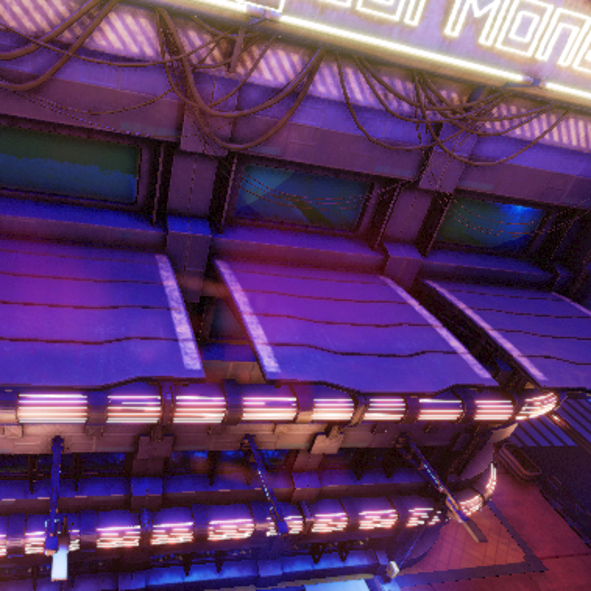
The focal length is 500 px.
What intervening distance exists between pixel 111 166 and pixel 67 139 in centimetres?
88

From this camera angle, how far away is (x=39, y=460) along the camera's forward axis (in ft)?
39.9

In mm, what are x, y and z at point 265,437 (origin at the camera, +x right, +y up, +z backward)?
(-870, -3994, -13514)

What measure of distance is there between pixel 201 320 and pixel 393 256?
14.9ft

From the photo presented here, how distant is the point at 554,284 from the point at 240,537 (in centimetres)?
1103

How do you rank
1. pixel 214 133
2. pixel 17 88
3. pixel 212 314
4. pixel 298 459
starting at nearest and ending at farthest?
pixel 17 88
pixel 214 133
pixel 212 314
pixel 298 459

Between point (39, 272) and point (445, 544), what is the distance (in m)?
21.0

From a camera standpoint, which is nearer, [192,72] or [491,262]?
[192,72]

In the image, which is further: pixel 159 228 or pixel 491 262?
pixel 491 262

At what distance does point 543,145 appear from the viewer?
11951 mm

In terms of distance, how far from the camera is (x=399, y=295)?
10.8 metres

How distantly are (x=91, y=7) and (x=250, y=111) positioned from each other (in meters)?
2.73

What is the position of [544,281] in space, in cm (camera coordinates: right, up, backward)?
(623, 21, -1403)

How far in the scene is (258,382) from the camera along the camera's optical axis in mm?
12463

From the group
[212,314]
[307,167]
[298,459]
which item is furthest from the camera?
[298,459]

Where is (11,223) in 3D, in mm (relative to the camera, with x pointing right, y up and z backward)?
(-5188, 1294, -8711)

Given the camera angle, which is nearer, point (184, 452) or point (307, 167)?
point (307, 167)

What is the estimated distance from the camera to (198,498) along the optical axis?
1385 centimetres

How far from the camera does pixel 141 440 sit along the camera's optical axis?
11.9 metres

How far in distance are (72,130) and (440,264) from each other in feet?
27.8

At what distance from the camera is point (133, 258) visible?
916cm

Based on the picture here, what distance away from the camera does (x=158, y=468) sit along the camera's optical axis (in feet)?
43.7

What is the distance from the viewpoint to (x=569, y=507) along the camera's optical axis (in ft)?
88.3
